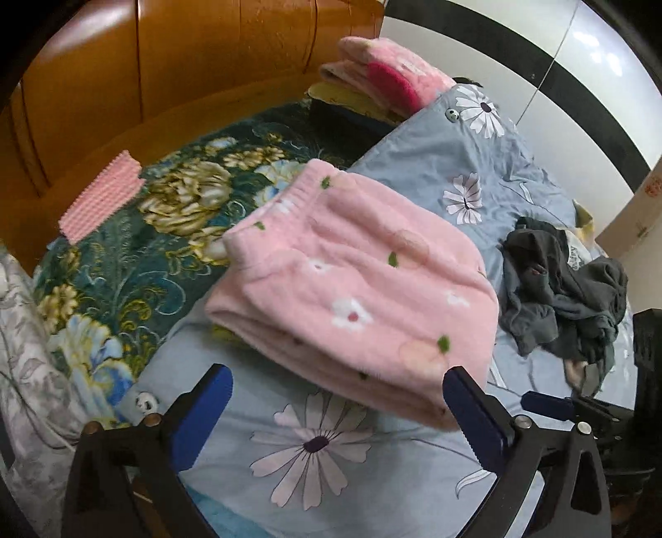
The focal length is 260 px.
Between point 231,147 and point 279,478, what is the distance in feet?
2.160

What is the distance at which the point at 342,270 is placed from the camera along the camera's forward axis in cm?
22.5

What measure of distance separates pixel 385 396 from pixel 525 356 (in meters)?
0.340

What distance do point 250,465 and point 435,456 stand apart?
0.224 m

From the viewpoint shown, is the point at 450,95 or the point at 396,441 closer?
the point at 396,441

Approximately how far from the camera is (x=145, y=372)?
0.227m

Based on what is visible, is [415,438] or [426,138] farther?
[426,138]

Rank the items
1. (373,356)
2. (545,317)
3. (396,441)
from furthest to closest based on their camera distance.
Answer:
(545,317) → (396,441) → (373,356)

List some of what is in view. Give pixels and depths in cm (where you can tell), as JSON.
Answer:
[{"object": "dark green floral blanket", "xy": [124, 248], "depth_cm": 31.8}, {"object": "wooden headboard", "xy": [166, 83]}, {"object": "folded pink fleece garment", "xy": [352, 282], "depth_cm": 22.1}, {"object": "pink striped cloth", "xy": [99, 203]}, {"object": "blue daisy-print duvet", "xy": [315, 447], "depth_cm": 23.5}]

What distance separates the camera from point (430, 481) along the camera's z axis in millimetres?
232

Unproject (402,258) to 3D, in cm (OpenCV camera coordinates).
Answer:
(6.7, -2.7, 24.3)

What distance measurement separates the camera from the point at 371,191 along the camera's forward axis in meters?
0.256

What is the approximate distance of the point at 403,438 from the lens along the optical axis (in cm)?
25.7

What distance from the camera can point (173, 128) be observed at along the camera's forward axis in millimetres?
435

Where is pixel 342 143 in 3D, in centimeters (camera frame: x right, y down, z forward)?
(2.2, -40.0, 63.6)

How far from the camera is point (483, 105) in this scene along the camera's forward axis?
48.1 centimetres

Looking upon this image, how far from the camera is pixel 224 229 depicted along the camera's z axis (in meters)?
0.391

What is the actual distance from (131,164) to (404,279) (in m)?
0.598
